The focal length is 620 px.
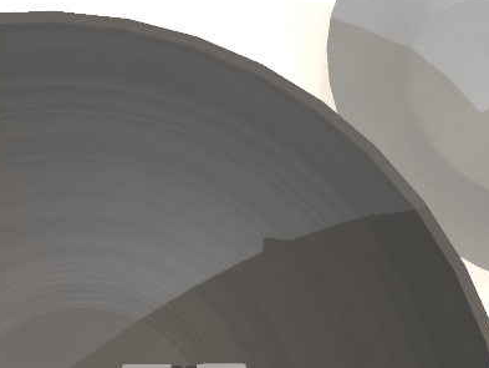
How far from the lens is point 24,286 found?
0.184 meters

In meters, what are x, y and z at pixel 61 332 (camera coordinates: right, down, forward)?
(-0.055, 0.044, 0.183)

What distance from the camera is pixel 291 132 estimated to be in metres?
0.156

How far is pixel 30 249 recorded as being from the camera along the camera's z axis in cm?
18.4

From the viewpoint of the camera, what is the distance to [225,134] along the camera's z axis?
0.546 ft

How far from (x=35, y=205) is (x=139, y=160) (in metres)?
0.034

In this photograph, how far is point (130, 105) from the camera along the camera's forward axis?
0.545 ft

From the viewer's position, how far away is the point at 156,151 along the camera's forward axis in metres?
0.175

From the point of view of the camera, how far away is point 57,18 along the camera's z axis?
5.67 inches

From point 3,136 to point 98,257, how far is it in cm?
4.6

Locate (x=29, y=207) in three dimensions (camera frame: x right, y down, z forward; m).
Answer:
(-0.063, 0.007, 0.180)

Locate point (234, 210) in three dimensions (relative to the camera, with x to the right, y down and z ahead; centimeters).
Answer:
(-0.3, 0.8, 17.9)

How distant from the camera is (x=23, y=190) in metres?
0.178

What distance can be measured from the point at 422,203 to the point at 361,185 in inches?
0.63

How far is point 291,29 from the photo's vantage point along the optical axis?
0.240 meters
